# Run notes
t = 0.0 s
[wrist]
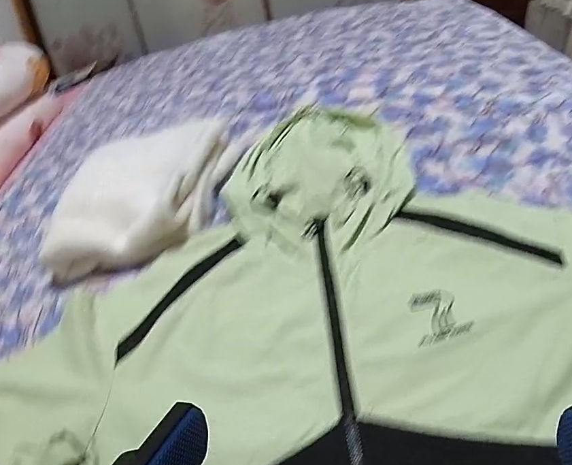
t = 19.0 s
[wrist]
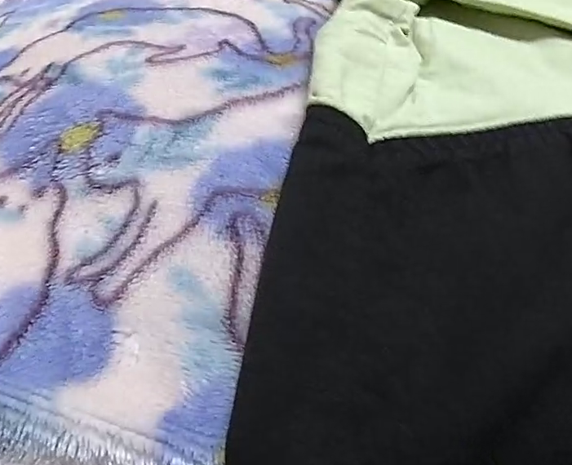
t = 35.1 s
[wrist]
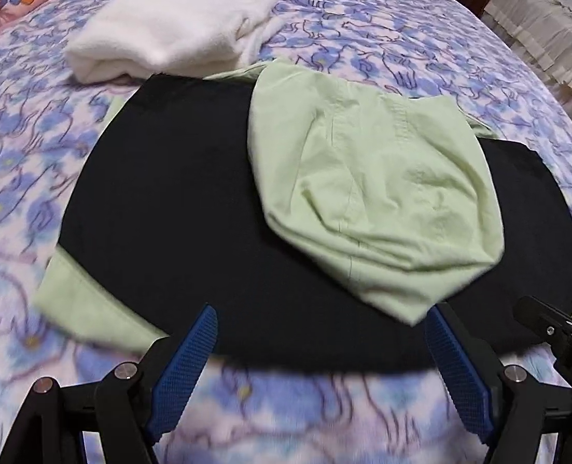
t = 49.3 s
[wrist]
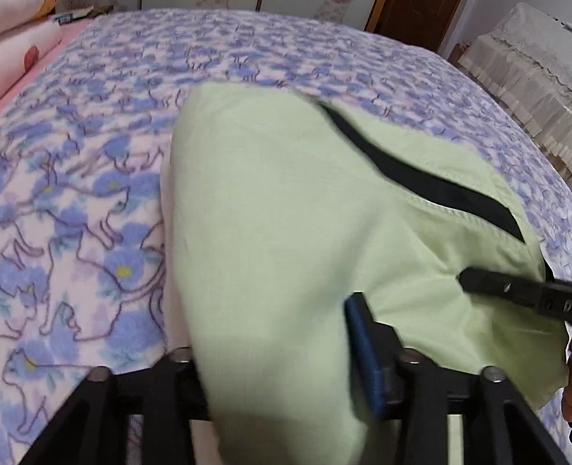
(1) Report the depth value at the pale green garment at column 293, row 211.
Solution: 5.1 inches
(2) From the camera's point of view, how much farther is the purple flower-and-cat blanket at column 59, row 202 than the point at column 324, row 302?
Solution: 5.3 inches
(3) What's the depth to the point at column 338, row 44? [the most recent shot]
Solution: 29.5 inches
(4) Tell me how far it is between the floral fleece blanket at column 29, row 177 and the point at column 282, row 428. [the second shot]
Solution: 4.6 inches
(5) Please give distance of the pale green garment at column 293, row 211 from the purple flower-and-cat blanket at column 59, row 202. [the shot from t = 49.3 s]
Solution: 10.6 inches
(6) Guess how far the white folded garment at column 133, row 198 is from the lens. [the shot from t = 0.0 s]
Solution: 22.4 inches
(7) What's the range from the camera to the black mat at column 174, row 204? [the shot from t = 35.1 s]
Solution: 9.6 inches
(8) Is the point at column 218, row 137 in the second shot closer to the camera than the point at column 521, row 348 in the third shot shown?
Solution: Yes
